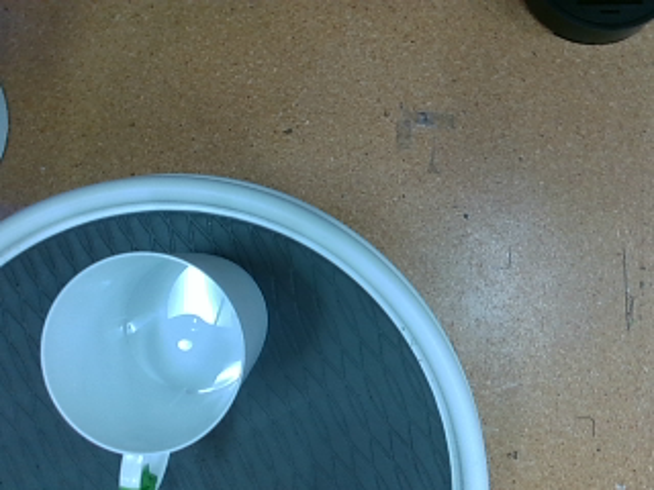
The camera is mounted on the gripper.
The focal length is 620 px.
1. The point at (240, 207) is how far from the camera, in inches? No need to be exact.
Estimated at 12 in.
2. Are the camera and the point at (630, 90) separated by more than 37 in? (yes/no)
no
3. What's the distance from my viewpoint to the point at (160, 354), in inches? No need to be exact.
Looks like 11 in.
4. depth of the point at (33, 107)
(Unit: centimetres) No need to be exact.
Close to 48 cm.
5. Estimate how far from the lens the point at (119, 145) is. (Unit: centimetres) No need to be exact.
Around 48 cm.
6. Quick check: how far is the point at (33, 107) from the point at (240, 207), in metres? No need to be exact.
Straight line: 0.27 m.
